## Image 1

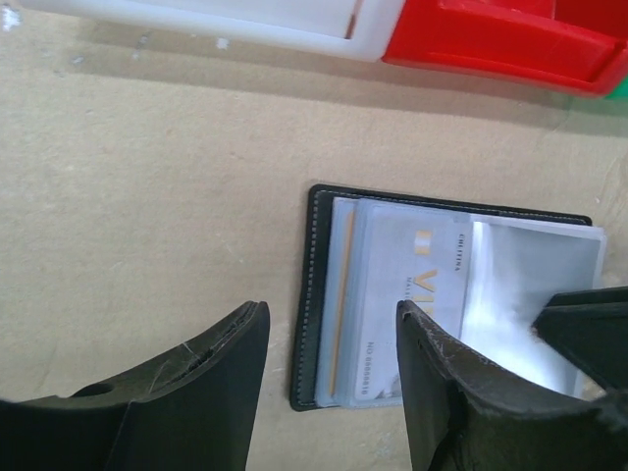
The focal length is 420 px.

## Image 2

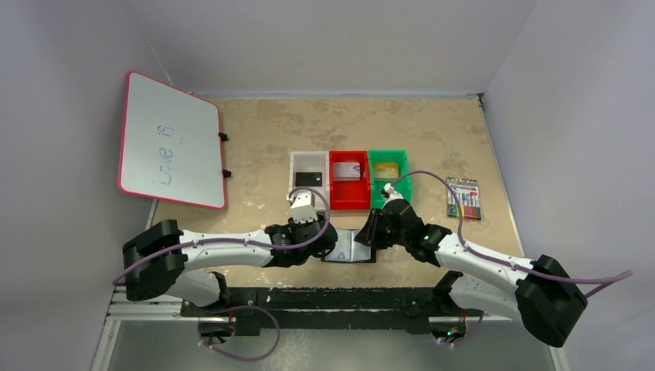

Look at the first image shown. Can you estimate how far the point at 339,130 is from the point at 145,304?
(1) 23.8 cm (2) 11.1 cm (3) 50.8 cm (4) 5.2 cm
(2) 11.1 cm
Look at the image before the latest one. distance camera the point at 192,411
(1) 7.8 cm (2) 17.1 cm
(1) 7.8 cm
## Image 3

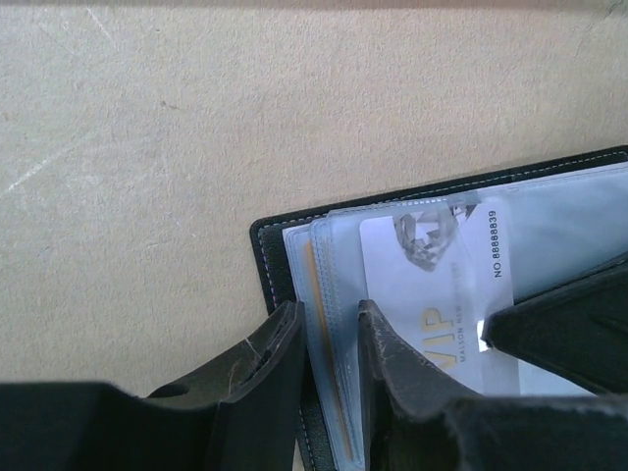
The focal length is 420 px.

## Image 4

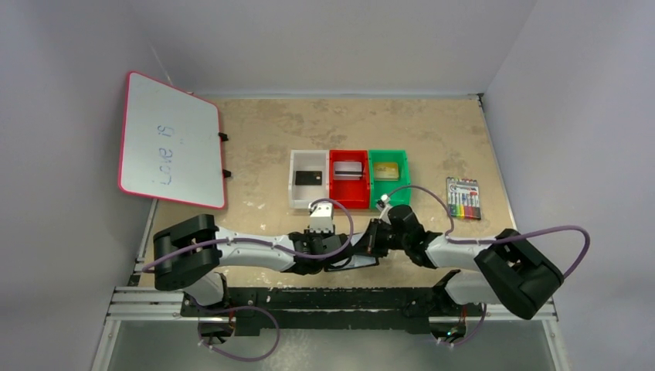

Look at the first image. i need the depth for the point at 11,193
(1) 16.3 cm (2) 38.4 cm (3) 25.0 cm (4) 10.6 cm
(1) 16.3 cm
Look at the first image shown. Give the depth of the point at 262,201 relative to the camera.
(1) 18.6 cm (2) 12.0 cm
(1) 18.6 cm
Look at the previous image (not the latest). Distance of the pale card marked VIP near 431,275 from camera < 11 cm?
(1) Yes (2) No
(2) No
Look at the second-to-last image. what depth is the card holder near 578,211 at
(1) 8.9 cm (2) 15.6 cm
(2) 15.6 cm
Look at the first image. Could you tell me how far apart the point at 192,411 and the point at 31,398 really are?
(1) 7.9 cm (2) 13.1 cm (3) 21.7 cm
(2) 13.1 cm
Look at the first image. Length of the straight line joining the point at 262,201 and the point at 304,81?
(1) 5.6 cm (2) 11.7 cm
(1) 5.6 cm
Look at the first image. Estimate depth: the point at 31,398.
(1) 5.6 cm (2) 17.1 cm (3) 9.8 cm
(2) 17.1 cm
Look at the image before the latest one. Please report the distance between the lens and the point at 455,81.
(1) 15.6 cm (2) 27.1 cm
(1) 15.6 cm
